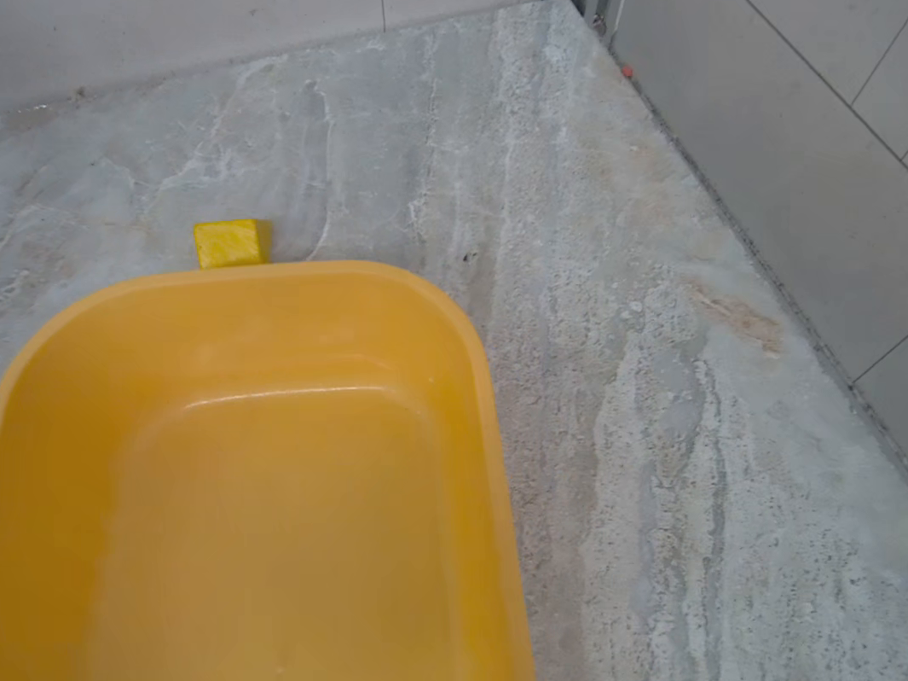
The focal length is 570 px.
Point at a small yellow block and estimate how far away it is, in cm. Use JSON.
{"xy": [231, 243], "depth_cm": 27.7}
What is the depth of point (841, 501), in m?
0.241
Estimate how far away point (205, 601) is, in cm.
22.7
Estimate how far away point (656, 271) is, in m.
0.297
